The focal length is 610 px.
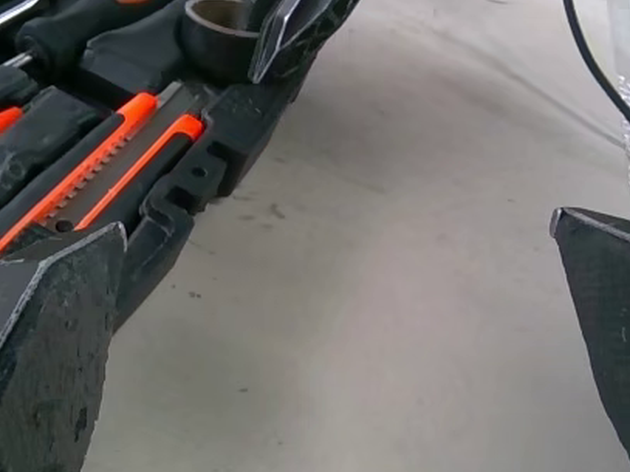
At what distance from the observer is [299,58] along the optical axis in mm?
241

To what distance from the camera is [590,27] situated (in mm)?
432

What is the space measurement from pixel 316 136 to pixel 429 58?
11.7cm

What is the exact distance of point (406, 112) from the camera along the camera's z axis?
11.87 inches

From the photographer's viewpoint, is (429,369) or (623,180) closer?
(429,369)

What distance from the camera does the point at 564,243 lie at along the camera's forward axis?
0.101 metres

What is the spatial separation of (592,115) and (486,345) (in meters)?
0.201

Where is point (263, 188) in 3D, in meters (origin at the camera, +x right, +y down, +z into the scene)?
(-0.020, -0.019, 0.235)

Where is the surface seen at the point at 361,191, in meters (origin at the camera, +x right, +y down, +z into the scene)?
(0.019, -0.019, 0.251)

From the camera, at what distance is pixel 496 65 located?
14.19 inches

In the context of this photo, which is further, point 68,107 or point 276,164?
point 276,164

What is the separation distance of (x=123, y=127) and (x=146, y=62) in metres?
0.041

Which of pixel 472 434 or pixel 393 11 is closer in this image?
pixel 472 434

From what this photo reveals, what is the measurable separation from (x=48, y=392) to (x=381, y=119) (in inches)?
9.45

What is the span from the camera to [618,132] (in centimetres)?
34.9

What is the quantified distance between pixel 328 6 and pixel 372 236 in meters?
0.088

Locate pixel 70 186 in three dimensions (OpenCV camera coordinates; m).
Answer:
(-0.076, -0.015, 0.184)

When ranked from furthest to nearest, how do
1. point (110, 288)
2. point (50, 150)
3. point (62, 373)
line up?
point (50, 150) > point (110, 288) > point (62, 373)

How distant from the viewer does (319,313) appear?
20.4 centimetres

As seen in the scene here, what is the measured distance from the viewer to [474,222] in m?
0.259

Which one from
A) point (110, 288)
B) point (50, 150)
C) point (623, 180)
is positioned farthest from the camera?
point (623, 180)

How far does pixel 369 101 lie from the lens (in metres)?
0.298

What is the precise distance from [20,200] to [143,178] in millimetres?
38
